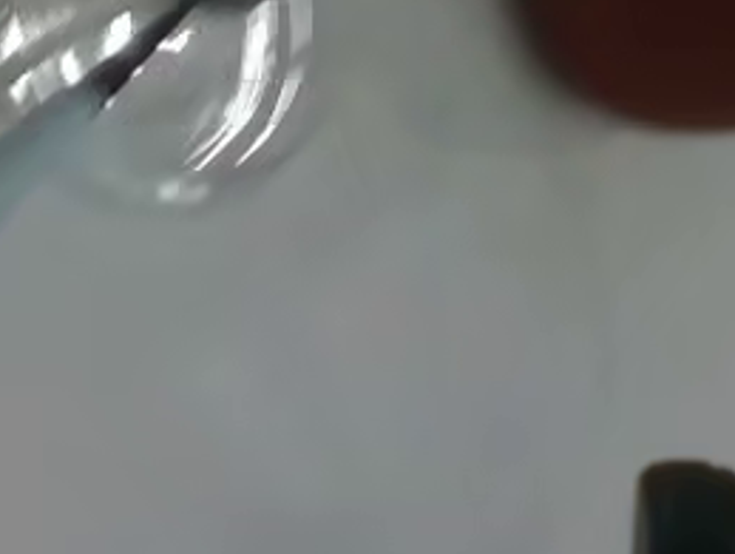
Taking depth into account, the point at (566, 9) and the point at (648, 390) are 5in apart.
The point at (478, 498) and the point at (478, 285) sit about 2in from each other.
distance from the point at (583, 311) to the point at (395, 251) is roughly 3in
